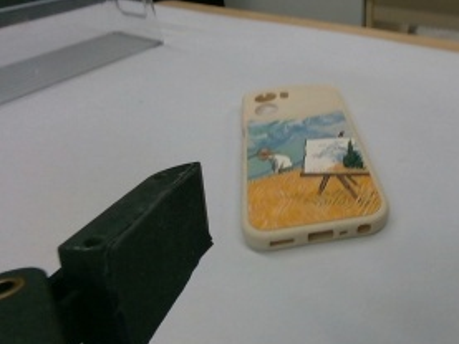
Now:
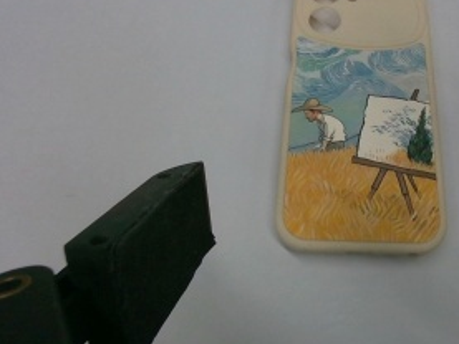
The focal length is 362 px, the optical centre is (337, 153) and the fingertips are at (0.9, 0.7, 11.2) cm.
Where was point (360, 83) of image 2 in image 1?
[298, 134]
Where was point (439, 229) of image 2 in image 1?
[382, 203]
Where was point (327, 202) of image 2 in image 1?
[284, 203]
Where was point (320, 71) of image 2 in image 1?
[267, 134]
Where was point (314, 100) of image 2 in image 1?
[264, 148]
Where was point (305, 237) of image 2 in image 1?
[269, 228]
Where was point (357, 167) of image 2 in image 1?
[305, 179]
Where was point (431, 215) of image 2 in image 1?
[372, 197]
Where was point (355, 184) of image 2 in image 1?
[306, 188]
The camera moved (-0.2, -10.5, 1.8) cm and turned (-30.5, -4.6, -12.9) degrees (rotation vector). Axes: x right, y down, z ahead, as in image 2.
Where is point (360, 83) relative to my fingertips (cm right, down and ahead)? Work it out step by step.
In image 1: (298, 134)
Lens distortion: small
Corrected for the turn = (298, 134) rotated by (30.5, 4.6, 12.9) degrees = (354, -91)
Parallax in y = -91 - 83 = -174 px
Pixels from centre = -91 - 153 = -244 px
Depth = (focal length × move down - pixels from centre × move ahead) / parallax = (362 × (-10.5) - (-244) × 1.8) / (-174) = (-3801 - (-439.2)) / (-174) = -3361.8 / (-174) = 19.3 cm
Right of the camera = (x - centre x) × depth / focal length = (360 - 337) × 19.3 / 362 = 1.2 cm
Down from the camera = (y - centre y) × depth / focal length = (83 - 153) × 19.3 / 362 = -3.7 cm
From the fingertips = (right, down, depth) - fingertips = (1.2, -3.7, 19.3) - (0.9, 0.7, 11.2) = (0.3, -4.4, 8.1) cm
If I closed now, would that point be between the fingertips? no
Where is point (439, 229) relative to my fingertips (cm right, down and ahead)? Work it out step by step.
In image 1: (382, 203)
Lens distortion: small
Corrected for the turn = (382, 203) rotated by (30.5, 4.6, 12.9) degrees = (426, 17)
Parallax in y = 17 - 229 = -212 px
Pixels from centre = 17 - 153 = -136 px
Depth = (focal length × move down - pixels from centre × move ahead) / parallax = (362 × (-10.5) - (-136) × 1.8) / (-212) = (-3801 - (-244.8)) / (-212) = -3556.2 / (-212) = 16.8 cm
Right of the camera = (x - centre x) × depth / focal length = (439 - 337) × 16.8 / 362 = 4.7 cm
Down from the camera = (y - centre y) × depth / focal length = (229 - 153) × 16.8 / 362 = 3.5 cm
From the fingertips = (right, down, depth) - fingertips = (4.7, 3.5, 16.8) - (0.9, 0.7, 11.2) = (3.8, 2.8, 5.6) cm
If I closed now, would that point be between the fingertips? no
